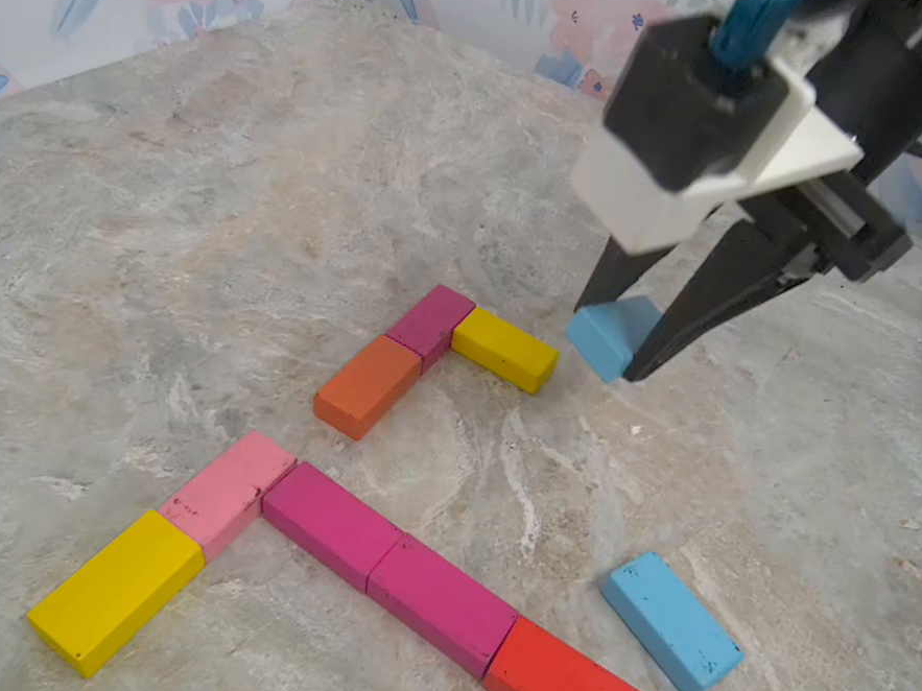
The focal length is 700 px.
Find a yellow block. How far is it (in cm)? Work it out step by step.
Location: (133, 577)
Opposite edges: (91, 559), (148, 620)
Size in the image = √((148 - 91)² + (620 - 559)²) = 83 px
Real size ≈ 3.3 cm
Depth = focal length × real size / size in the image = 700 × 3.3 / 83 = 27.8 cm
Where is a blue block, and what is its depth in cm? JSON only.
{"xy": [696, 651], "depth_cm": 29.5}
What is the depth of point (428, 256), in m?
0.479
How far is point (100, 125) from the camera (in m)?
0.524
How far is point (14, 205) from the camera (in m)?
0.449
